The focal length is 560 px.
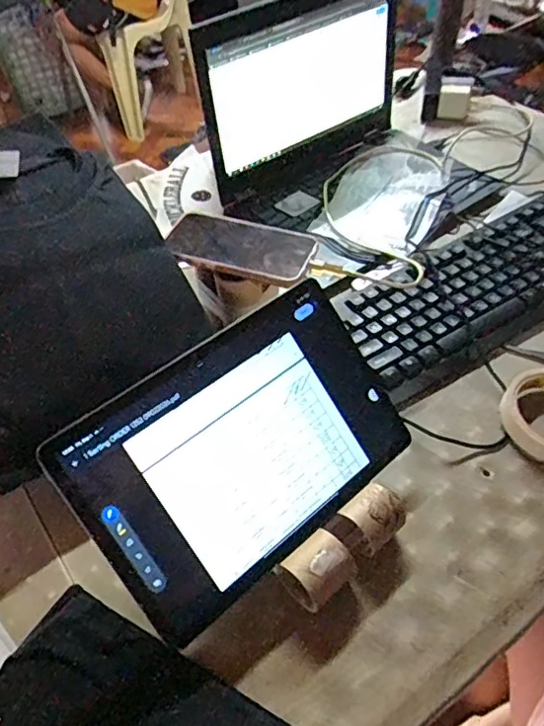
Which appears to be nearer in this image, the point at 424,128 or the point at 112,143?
the point at 424,128

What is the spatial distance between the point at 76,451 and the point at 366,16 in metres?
0.731

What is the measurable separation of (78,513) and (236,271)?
27.0 cm

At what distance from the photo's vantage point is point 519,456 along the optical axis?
50.5 centimetres

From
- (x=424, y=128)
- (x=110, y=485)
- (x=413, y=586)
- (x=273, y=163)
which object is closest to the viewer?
(x=110, y=485)

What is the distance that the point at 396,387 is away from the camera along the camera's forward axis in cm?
54.9

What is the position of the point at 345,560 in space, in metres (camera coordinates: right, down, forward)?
(0.053, 0.144, 0.407)

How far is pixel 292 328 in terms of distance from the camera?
0.451 meters

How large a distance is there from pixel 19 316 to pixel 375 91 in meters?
0.710

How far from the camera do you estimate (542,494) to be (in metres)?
0.480

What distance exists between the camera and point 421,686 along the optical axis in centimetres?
38.4

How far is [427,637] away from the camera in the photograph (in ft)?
1.327

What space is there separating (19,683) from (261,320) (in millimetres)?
307

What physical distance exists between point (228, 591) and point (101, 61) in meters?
2.710

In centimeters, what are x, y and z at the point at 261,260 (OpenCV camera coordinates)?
(-1.1, -9.8, 54.1)

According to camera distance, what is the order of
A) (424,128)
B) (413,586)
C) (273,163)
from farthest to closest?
(424,128)
(273,163)
(413,586)

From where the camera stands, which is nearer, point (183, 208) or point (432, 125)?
point (183, 208)

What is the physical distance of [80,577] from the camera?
1.427 feet

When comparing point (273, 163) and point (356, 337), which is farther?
point (273, 163)

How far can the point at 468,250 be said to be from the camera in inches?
25.84

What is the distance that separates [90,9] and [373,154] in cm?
209.2

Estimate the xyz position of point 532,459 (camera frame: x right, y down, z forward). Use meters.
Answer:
(0.231, 0.086, 0.502)

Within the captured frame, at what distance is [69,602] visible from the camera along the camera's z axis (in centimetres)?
40.9
